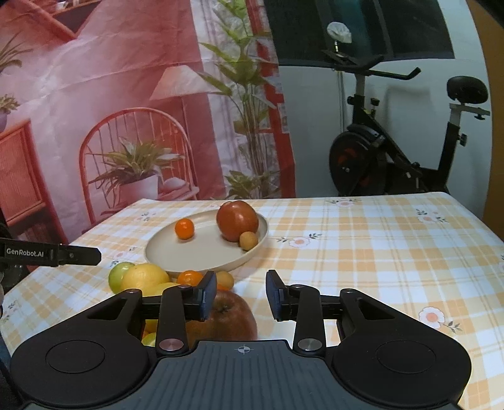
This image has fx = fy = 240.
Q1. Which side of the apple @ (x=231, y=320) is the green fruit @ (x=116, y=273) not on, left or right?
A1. right

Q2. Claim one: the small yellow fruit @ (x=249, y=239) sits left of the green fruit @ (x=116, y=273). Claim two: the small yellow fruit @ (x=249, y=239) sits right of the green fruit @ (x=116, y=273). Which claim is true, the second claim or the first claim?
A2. the second claim

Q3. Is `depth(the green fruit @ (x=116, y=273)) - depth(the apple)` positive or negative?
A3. positive

